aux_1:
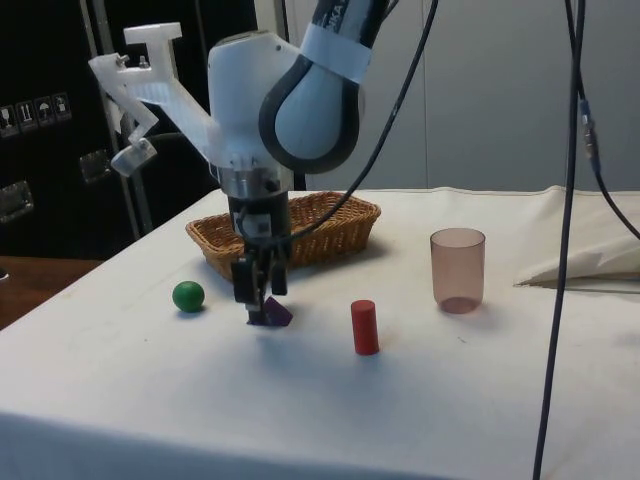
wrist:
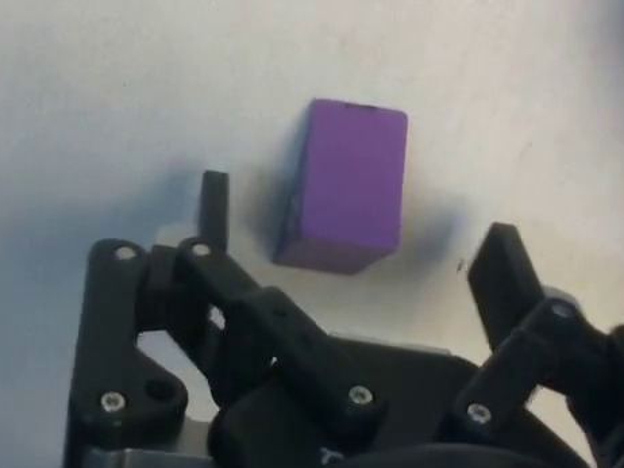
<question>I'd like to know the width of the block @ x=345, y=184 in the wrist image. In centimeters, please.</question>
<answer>3.0 centimetres</answer>
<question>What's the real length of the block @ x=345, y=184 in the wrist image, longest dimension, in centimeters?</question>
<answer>5.3 centimetres</answer>
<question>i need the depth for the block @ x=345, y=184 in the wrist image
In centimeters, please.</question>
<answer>23.2 centimetres</answer>
